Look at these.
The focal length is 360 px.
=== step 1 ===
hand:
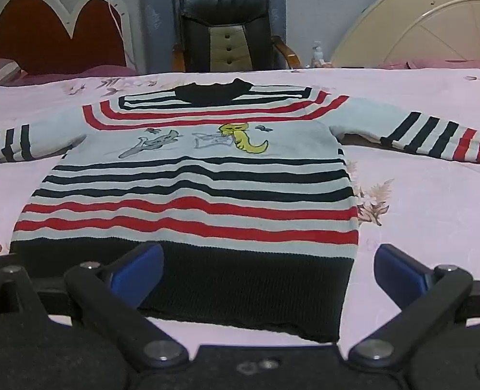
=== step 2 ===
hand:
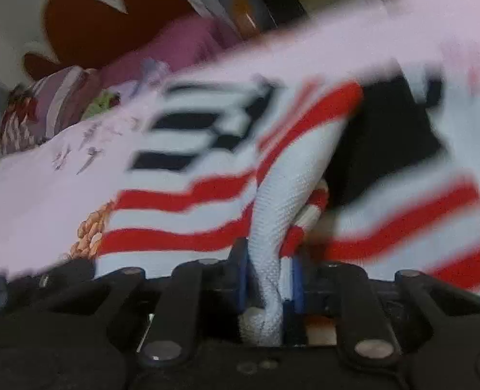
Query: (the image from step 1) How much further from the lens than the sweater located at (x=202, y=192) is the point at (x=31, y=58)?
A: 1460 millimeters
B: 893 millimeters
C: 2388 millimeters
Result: A
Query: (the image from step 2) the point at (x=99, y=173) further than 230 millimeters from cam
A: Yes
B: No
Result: A
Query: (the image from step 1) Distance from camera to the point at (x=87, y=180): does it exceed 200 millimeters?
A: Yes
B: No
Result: A
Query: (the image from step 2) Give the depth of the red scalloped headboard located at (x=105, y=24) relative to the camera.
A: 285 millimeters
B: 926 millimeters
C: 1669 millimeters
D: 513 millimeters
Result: C
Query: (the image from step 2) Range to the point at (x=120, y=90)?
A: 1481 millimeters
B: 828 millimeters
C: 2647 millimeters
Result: A
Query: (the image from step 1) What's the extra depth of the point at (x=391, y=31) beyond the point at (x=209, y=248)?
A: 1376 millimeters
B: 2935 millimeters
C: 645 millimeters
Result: A
